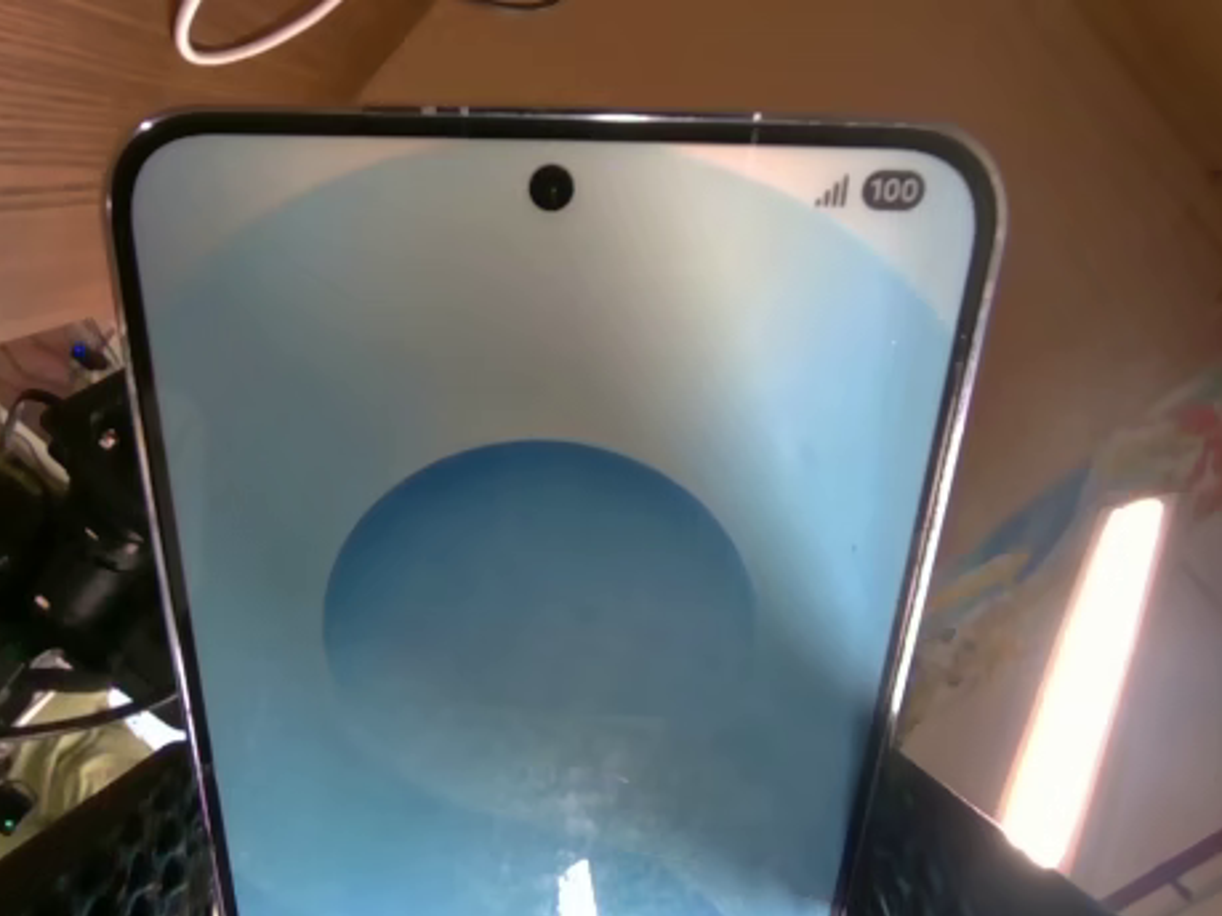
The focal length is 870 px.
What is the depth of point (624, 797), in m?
0.089
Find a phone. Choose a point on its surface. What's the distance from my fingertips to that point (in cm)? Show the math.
Where the fingertips would meet: pixel (525, 787), depth ≈ 9.5 cm
Phone: pixel (552, 350), depth ≈ 7.2 cm
Ahead = object depth - fingertip depth = 7.2 - 9.5 = -2.3 cm
Right of the fingertips ≈ 0.2 cm
Down from the fingertips ≈ -4.5 cm
Straight-line distance = √(ahead² + right² + down²) = √((-2.3)² + 0.2² + (-4.5)²) = 5.1 cm
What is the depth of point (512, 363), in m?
0.073
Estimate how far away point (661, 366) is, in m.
0.073
